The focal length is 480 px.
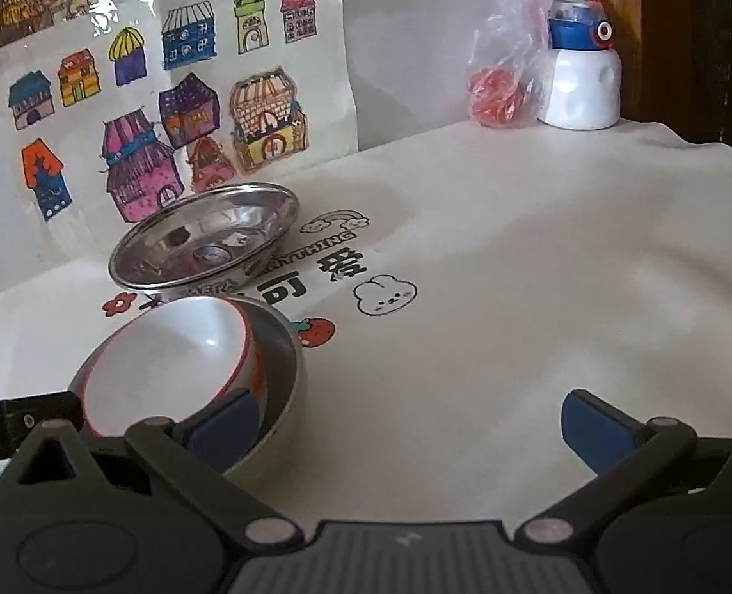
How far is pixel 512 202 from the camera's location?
382 mm

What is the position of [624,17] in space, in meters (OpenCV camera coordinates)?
(0.322, -0.356, 0.459)

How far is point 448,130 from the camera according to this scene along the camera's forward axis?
542mm

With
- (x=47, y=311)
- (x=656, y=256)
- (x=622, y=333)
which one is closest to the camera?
(x=622, y=333)

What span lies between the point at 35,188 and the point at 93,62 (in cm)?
13.5

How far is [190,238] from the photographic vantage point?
0.399 m

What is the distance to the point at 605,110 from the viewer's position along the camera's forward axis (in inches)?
18.61

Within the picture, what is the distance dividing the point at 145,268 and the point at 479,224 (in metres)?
0.270

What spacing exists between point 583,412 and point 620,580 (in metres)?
0.073

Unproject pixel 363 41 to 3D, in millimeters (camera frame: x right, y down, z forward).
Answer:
(-8, -281, 471)

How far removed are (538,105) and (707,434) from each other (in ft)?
1.441

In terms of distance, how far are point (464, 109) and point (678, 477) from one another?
57.9 cm

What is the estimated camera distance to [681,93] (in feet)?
1.793

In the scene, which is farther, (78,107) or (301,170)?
(301,170)

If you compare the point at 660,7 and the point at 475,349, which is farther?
the point at 660,7

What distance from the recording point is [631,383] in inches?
8.41

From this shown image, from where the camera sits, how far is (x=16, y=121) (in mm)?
340

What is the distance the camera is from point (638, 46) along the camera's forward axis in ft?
1.542

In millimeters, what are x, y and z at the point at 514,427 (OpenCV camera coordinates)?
(69, 63, 211)

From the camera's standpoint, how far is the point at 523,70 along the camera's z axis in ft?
1.510

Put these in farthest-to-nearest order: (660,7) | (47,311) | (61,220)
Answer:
(660,7)
(61,220)
(47,311)

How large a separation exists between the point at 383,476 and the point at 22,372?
0.298 metres

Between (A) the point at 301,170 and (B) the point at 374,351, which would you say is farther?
(A) the point at 301,170
